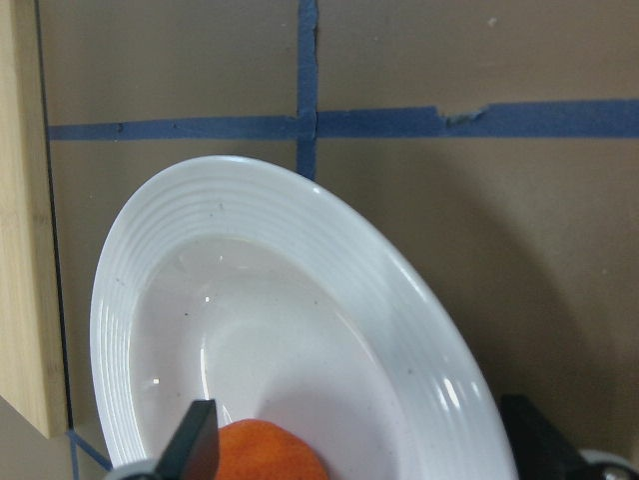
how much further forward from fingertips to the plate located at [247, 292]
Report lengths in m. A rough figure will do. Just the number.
0.04

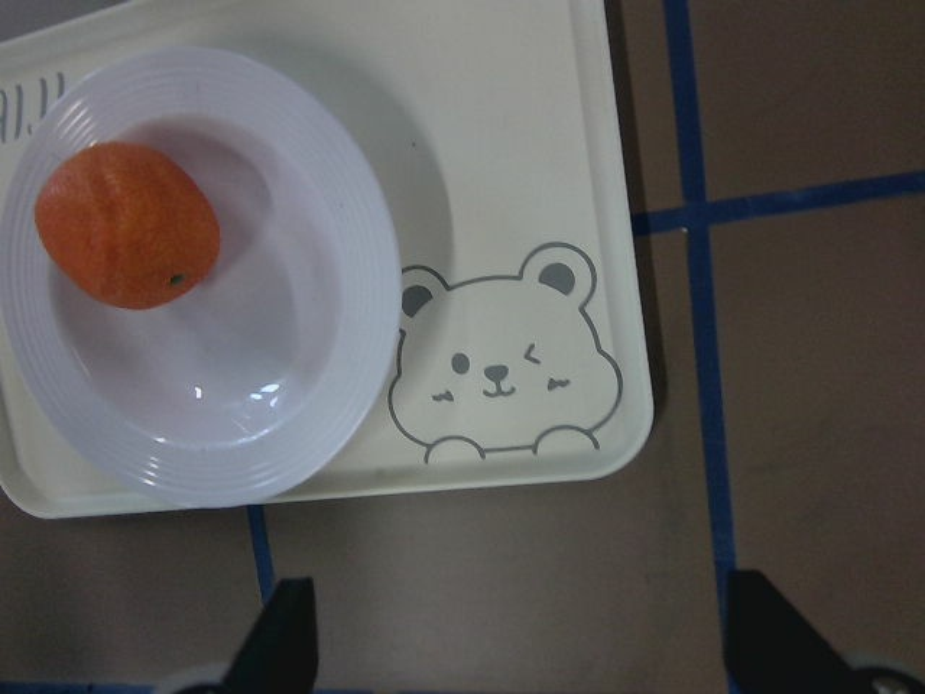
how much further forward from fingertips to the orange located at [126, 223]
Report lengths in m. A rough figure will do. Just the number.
0.14

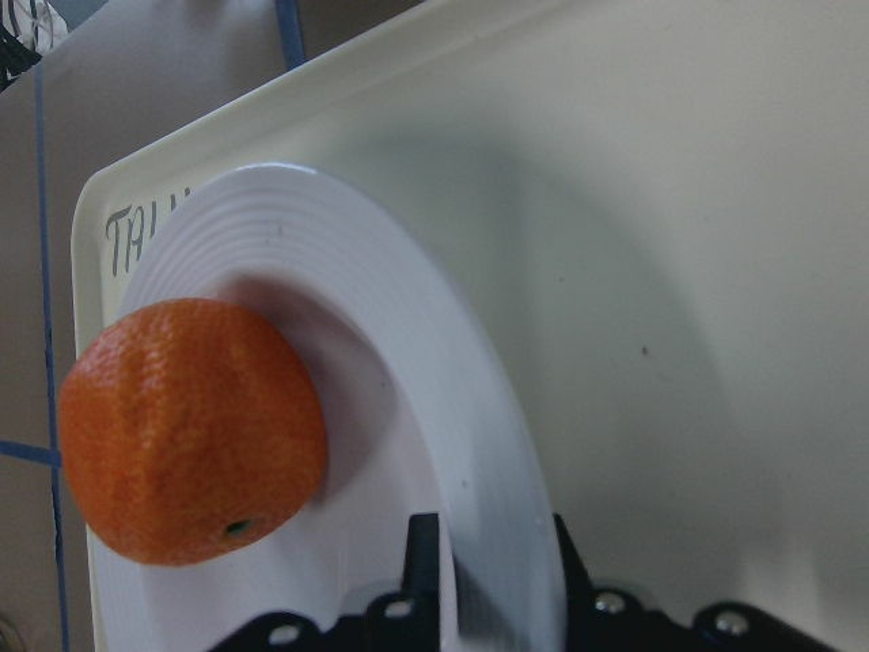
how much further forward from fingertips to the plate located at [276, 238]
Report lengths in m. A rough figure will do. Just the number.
0.02

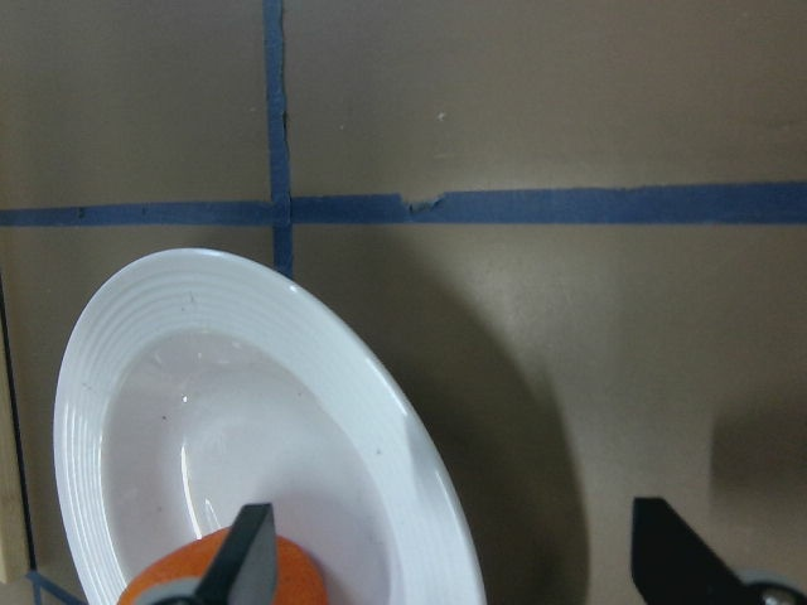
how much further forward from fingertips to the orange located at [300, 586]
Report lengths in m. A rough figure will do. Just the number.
0.05

